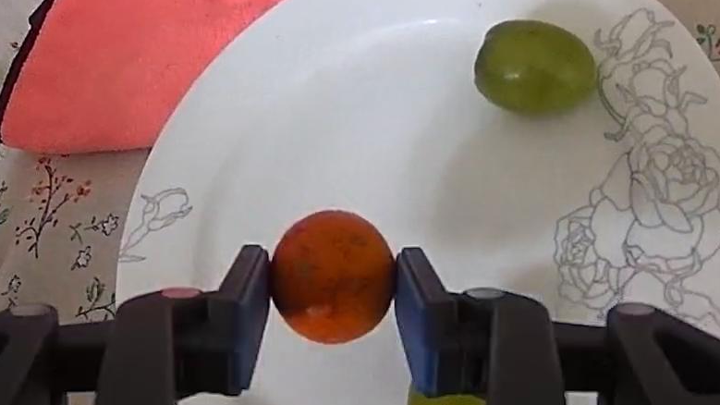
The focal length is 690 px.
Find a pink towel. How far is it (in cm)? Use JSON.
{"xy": [150, 7], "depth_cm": 29.4}
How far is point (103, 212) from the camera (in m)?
0.283
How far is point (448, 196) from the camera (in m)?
0.203
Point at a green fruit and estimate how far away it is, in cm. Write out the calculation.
Location: (530, 66)
Opposite edges: (474, 67), (595, 67)
Size in pixels = 595 - 474 = 121 px
Actual size ≈ 3.5 cm
Distance = focal length × actual size / size in pixels = 690 × 3.5 / 121 = 20.0 cm
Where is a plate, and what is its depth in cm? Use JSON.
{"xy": [345, 99], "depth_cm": 23.9}
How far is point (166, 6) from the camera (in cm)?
28.9
